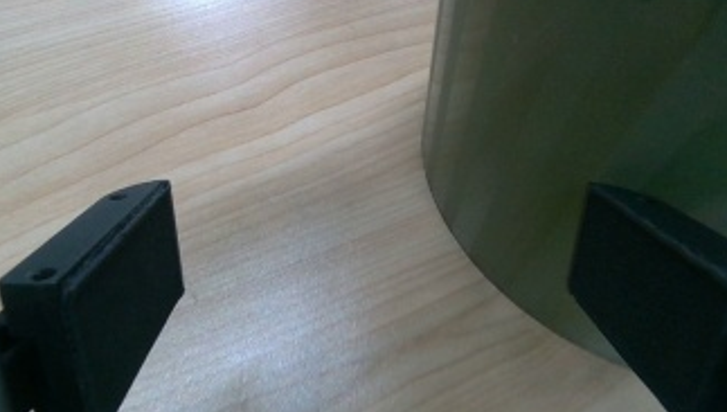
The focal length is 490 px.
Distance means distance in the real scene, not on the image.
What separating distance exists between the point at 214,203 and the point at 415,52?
0.110m

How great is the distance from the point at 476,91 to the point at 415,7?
0.124m

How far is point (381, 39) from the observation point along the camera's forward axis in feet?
0.717

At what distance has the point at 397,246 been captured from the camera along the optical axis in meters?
0.160

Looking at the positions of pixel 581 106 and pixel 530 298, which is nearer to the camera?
pixel 581 106

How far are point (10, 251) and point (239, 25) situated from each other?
12.9 cm

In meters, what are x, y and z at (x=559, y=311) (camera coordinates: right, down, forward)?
(0.057, 0.031, 0.143)

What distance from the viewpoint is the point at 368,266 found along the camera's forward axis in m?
0.154

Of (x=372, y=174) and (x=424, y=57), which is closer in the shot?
(x=372, y=174)

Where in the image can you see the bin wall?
[635, 111]

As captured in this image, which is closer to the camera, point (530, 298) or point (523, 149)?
point (523, 149)

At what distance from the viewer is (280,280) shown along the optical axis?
0.149 meters

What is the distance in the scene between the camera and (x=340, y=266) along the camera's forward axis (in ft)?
0.504

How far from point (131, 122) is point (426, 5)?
0.144 m

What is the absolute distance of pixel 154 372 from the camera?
0.131m

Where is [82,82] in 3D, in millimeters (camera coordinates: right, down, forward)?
(-112, -49, 191)

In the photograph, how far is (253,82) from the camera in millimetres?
198

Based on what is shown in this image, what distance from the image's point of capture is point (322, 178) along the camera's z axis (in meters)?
0.173
